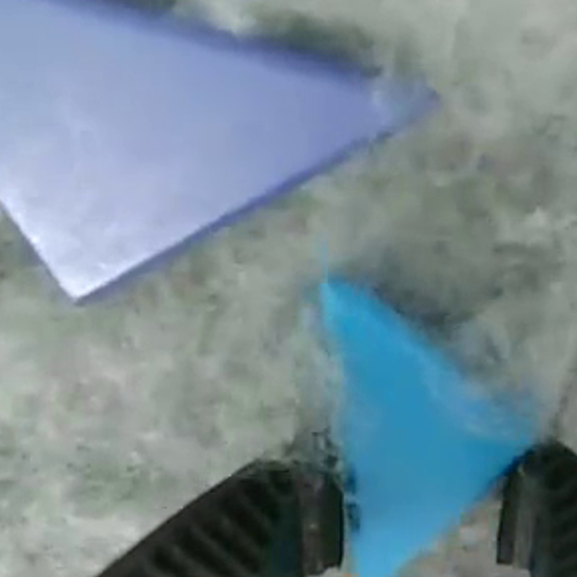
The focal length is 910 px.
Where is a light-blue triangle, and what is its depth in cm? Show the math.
Location: (425, 437)
Edge pixels: (337, 439), (533, 417)
Span in pixels = √((533 - 337)² + (439 - 417)²) = 197 px
Actual span ≈ 2.5 cm
Distance = focal length · actual span / span in pixels = 910 · 2.5 / 197 = 11.5 cm
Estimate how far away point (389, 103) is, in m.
0.099
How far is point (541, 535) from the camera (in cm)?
10.6
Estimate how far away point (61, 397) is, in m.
0.119
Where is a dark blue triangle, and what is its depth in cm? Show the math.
Location: (121, 125)
Edge pixels: (42, 257), (119, 1)
Span in pixels = √((119 - 42)² + (257 - 1)²) = 267 px
Actual span ≈ 3.0 cm
Distance = focal length · actual span / span in pixels = 910 · 3.0 / 267 = 10.2 cm
